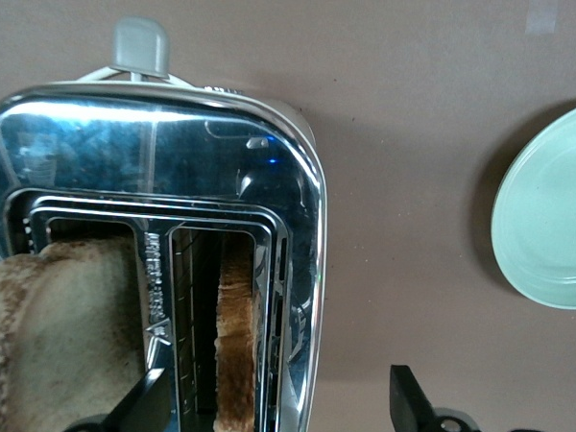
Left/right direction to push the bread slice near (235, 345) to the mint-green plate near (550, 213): right.
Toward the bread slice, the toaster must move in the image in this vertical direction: down.
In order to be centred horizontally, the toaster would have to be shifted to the right.
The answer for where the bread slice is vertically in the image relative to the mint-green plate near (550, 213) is down.
